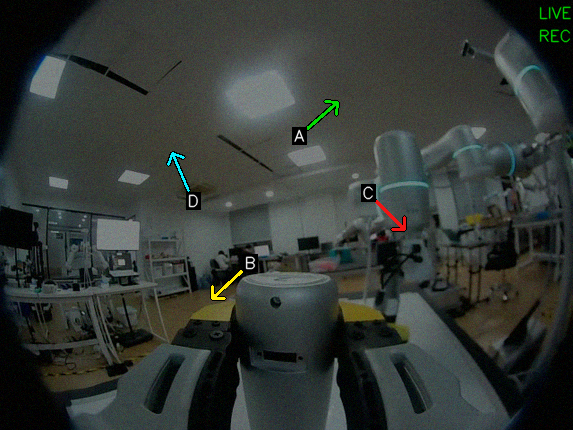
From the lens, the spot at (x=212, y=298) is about 3.7 meters away.
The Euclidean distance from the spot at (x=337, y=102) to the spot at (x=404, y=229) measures 2.3 meters.
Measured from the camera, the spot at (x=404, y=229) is 0.3 meters away.
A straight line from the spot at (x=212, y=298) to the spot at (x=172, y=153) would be 3.1 meters long.
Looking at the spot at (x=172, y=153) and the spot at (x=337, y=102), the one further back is the spot at (x=172, y=153).
